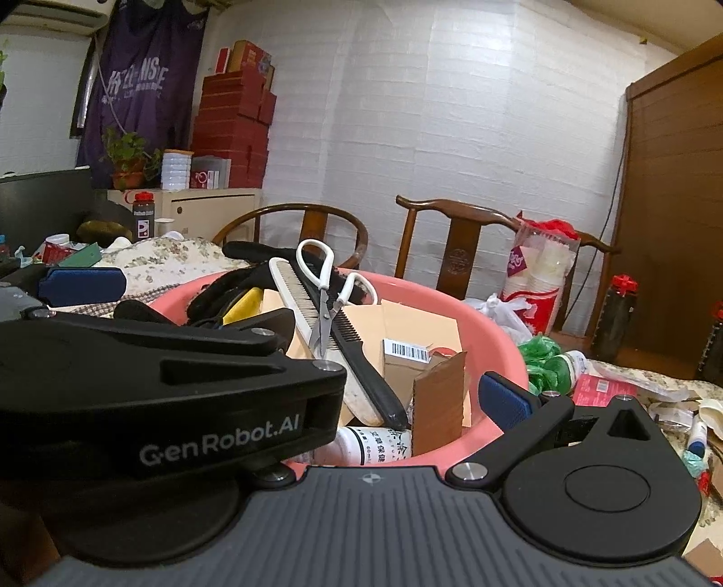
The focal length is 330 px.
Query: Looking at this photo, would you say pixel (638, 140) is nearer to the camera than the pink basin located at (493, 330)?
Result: No
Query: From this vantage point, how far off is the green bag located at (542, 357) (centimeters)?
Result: Roughly 42.9 centimeters
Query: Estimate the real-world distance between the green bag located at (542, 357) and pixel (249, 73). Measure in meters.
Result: Roughly 1.617 meters
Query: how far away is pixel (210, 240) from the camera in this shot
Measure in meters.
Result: Roughly 1.317 meters
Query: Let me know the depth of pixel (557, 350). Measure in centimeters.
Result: Roughly 44.9 centimeters
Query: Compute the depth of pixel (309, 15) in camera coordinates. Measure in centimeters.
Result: Roughly 137.3 centimeters
